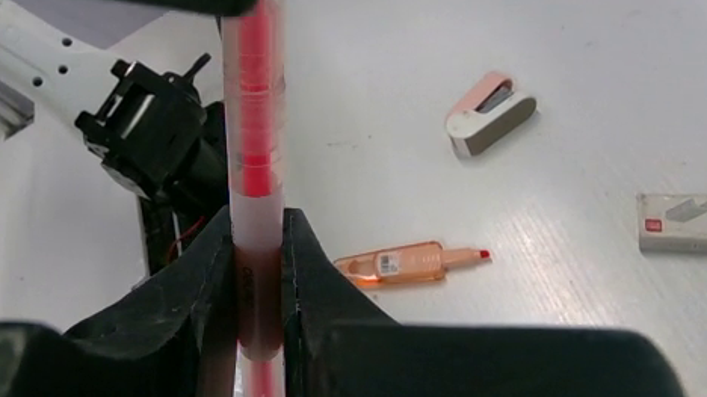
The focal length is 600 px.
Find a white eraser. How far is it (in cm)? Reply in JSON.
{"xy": [676, 224], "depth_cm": 34.0}
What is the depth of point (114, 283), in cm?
54.3
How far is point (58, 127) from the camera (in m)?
0.720
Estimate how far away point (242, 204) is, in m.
0.112
